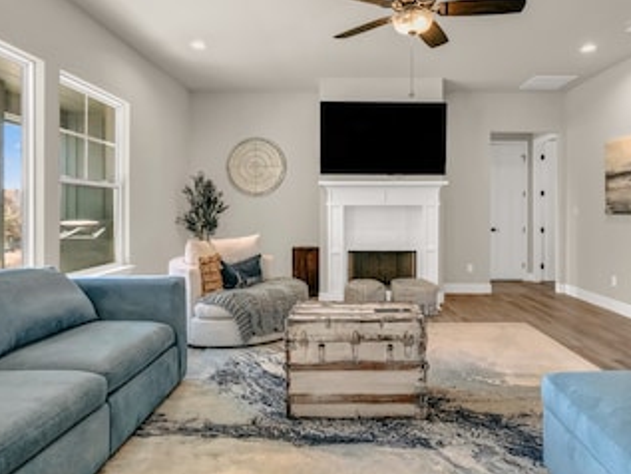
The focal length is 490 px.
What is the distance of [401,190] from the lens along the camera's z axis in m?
5.91

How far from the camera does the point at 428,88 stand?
593cm

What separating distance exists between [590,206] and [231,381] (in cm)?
484

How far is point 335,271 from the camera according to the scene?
19.9ft

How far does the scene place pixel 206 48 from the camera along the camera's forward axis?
16.4ft

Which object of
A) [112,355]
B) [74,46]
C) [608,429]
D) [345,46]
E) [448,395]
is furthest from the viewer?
[345,46]

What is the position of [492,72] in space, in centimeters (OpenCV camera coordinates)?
(208, -191, 556)

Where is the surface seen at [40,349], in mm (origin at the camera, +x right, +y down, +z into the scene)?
(-1223, 503, 2312)

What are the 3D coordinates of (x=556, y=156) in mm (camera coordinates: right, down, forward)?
(3464, -1158, 6810)

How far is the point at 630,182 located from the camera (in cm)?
496

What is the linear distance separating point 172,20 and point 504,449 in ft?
13.4

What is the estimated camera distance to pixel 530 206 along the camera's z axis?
7747 millimetres

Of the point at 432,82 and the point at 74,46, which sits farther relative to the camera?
the point at 432,82

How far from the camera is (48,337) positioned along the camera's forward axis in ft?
8.32

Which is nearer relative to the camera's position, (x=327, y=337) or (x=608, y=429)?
(x=608, y=429)

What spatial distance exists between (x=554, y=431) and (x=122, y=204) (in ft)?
14.6

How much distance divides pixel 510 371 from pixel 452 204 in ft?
11.4

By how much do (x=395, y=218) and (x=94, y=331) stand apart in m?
4.17

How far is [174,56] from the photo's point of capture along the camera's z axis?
5270 millimetres

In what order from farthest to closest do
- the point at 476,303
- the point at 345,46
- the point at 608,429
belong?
the point at 476,303 → the point at 345,46 → the point at 608,429

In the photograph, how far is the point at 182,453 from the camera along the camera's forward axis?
7.39 ft

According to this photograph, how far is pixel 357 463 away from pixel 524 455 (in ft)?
2.44
